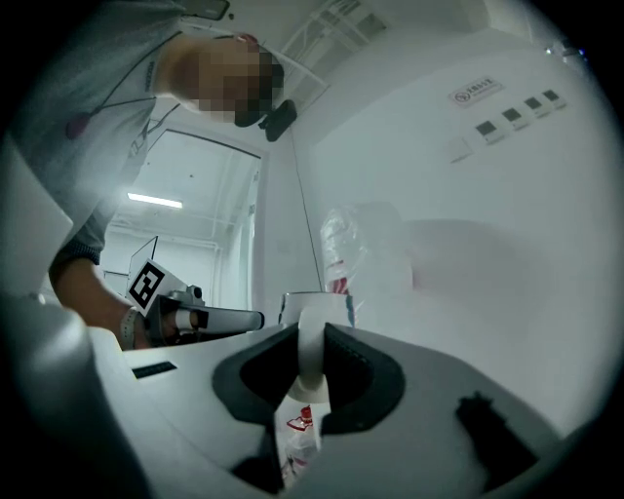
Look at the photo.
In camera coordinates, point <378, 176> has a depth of 57.8 centimetres.
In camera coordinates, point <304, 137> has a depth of 119.8 centimetres.
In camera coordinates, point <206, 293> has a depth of 355.2 centimetres.
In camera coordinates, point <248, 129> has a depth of 123.8 centimetres.
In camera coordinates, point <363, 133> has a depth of 67.0 centimetres.
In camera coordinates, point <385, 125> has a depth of 55.7 centimetres.
